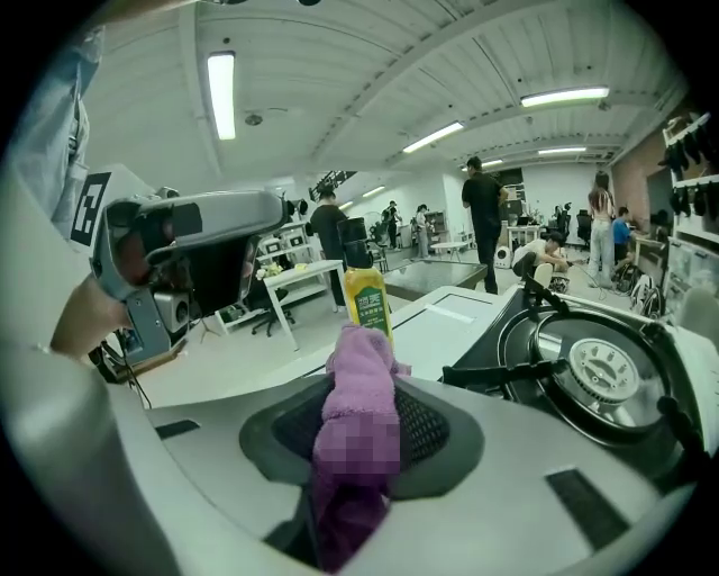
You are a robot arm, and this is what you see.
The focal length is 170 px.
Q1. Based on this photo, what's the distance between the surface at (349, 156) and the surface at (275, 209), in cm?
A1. 463 cm

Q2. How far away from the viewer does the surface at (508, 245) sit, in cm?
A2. 270 cm

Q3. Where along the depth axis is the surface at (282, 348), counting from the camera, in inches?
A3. 71 in

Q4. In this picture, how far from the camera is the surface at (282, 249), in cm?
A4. 279 cm

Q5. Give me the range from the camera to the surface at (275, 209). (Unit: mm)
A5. 110 mm

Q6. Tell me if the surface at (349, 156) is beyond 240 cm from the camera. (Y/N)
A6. Y

